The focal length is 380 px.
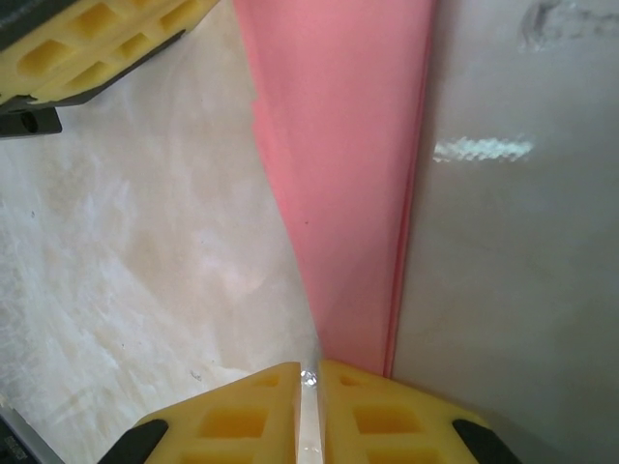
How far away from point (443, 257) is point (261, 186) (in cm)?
4.6

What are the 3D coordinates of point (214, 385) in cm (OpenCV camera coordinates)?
(-3.1, 4.8, 12.3)

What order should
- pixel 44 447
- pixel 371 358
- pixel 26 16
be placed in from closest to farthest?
pixel 26 16, pixel 371 358, pixel 44 447

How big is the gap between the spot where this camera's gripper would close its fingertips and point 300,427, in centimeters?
1.8

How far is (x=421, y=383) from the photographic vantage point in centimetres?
7.6

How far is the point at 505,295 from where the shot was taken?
0.063 meters

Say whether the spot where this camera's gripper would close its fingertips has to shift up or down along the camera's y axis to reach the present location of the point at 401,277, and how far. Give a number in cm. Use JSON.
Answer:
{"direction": "up", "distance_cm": 2.7}

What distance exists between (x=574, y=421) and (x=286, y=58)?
0.085m

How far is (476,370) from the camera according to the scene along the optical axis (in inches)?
2.71

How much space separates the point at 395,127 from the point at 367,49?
0.049 ft

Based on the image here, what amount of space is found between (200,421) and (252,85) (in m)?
0.070

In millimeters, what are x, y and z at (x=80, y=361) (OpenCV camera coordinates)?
(-118, 64, 194)

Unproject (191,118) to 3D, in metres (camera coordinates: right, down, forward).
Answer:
(-0.032, -0.032, 0.103)

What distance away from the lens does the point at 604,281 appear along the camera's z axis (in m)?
0.055

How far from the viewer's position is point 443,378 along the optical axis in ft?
0.240

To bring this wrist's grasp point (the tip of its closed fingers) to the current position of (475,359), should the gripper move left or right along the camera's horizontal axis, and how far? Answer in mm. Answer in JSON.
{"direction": "right", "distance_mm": 29}

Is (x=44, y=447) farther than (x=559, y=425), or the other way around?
(x=44, y=447)

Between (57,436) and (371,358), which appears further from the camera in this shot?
(57,436)

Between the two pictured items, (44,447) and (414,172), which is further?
(44,447)

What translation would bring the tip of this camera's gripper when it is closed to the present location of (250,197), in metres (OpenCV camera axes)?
(-0.016, -0.045, 0.002)

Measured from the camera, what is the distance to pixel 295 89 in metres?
0.080

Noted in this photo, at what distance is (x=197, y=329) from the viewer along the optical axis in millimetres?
121

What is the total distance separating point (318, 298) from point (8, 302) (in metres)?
0.268

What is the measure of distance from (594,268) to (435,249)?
0.024m

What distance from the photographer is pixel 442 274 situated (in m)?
0.069

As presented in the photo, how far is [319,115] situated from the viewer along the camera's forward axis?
0.077 meters

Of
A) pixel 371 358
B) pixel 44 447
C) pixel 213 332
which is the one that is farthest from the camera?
pixel 44 447
